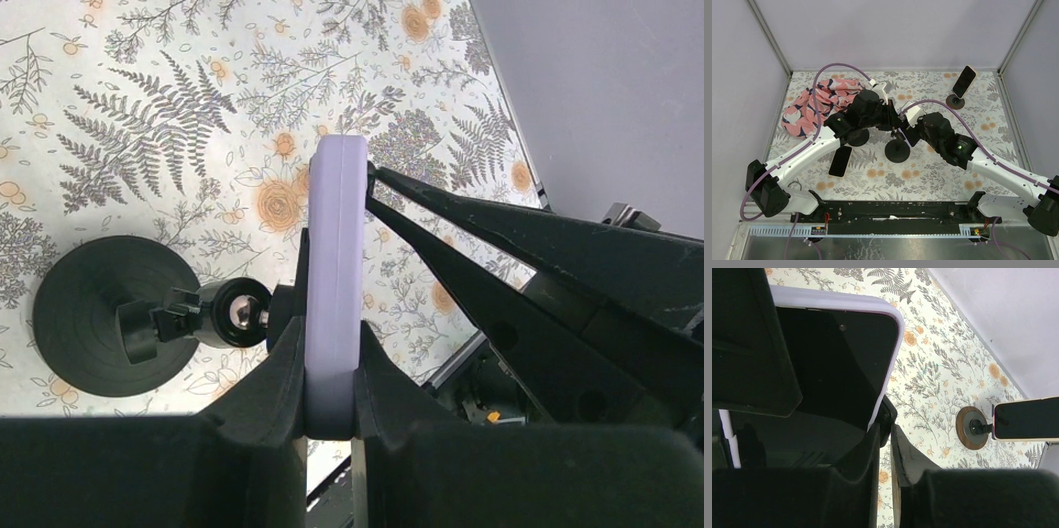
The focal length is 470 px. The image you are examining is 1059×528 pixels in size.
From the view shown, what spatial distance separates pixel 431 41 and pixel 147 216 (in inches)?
15.06

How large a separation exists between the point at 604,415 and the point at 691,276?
39 mm

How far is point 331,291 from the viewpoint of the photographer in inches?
4.09

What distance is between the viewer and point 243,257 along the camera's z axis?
1.279ft

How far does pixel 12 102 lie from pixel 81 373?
0.600ft

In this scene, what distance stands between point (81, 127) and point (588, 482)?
37.3 cm

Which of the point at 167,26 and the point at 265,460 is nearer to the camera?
the point at 265,460

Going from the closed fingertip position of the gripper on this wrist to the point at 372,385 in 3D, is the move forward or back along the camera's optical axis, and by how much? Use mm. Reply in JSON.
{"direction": "back", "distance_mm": 58}

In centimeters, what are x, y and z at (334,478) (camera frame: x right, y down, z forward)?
(-1.6, 19.6, 42.9)

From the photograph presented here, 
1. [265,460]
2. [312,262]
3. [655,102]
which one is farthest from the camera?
[655,102]

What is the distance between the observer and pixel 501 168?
606 millimetres

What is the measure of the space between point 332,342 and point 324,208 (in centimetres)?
3.0

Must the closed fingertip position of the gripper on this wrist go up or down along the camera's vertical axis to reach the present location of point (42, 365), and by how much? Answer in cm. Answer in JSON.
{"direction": "down", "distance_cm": 4.6}

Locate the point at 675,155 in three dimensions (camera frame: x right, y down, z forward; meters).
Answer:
(0.401, -0.135, 0.595)

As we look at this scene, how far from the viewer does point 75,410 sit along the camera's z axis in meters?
0.310

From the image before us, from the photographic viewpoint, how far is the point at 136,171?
343 mm

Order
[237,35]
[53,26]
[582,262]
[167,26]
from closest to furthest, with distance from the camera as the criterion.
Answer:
[582,262] < [53,26] < [167,26] < [237,35]

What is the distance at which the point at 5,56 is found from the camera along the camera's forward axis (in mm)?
299

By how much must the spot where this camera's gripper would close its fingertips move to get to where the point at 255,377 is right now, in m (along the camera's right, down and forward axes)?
(-0.014, 0.003, -0.053)

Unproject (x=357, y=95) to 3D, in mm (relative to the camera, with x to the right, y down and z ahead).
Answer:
(4, -168, 472)

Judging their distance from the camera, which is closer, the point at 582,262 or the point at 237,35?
the point at 582,262

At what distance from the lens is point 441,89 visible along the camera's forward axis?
54.7 cm

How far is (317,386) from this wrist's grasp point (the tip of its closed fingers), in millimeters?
48

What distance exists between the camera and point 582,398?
121 millimetres

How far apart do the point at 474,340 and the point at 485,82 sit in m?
0.320

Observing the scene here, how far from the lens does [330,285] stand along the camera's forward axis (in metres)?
0.104

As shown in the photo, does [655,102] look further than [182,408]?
Yes
